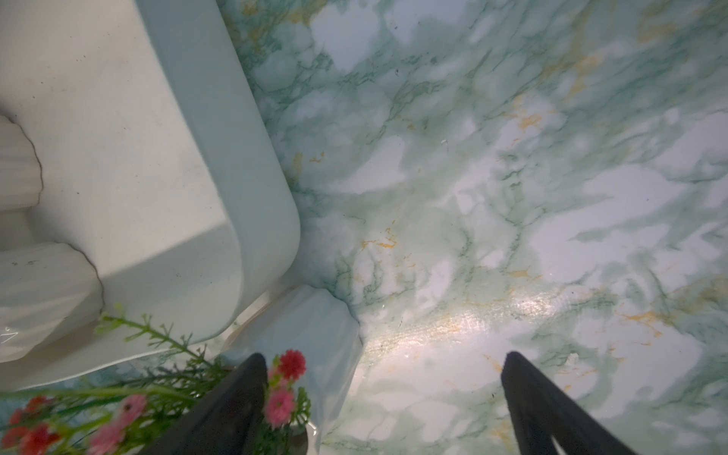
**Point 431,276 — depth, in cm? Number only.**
19.1

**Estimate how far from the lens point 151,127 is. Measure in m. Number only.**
0.214

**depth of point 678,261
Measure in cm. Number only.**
15.8

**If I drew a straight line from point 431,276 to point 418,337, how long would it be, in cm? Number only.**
4.9

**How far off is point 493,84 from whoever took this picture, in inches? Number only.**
6.3

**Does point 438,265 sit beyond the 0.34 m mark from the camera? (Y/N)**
N

